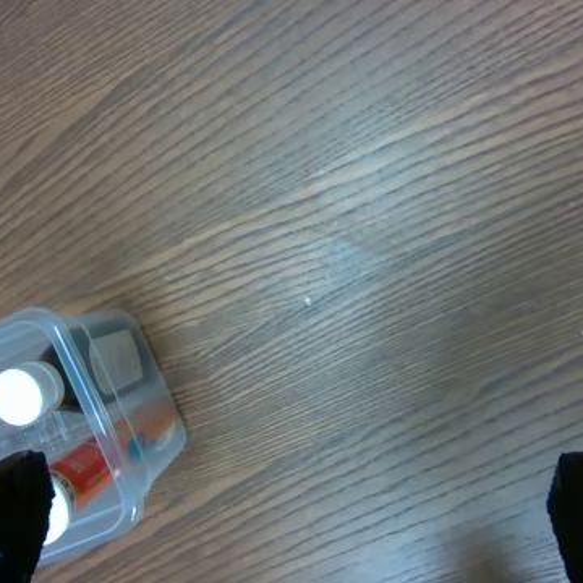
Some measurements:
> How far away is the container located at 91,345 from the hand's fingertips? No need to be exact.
24 centimetres
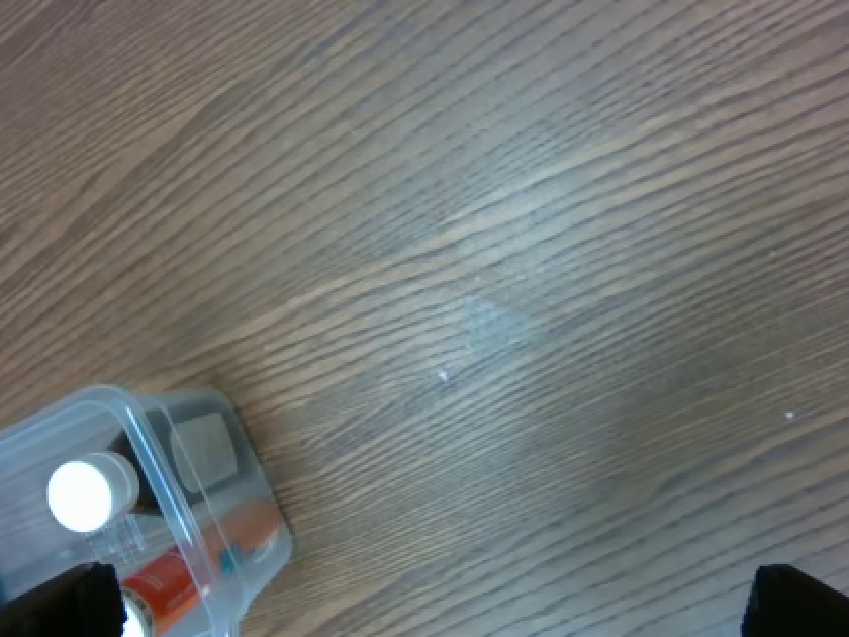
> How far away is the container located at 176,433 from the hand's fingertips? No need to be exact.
24 centimetres
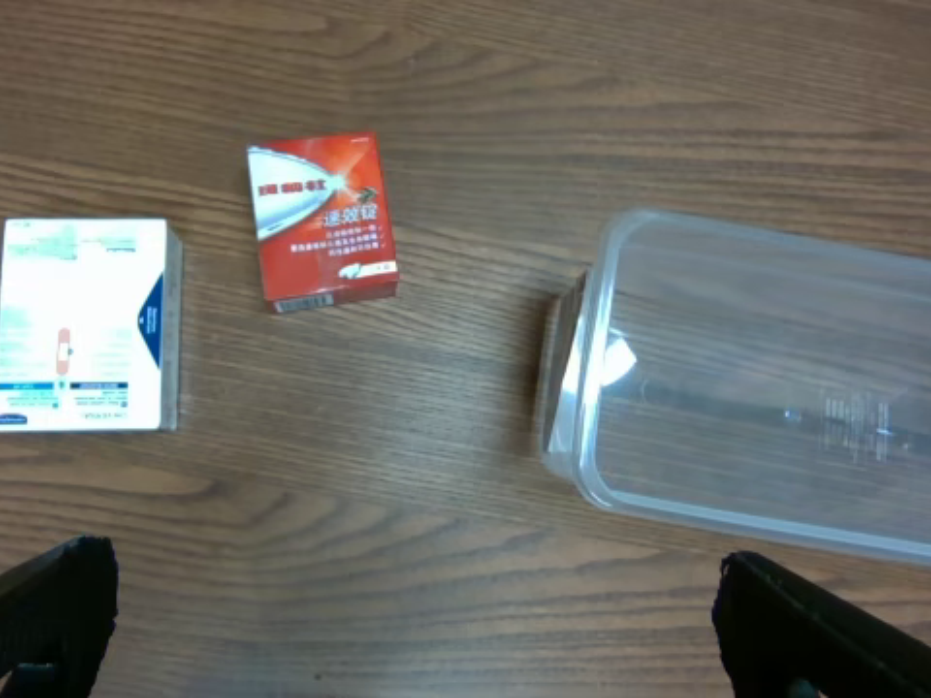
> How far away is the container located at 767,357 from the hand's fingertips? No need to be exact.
35 centimetres
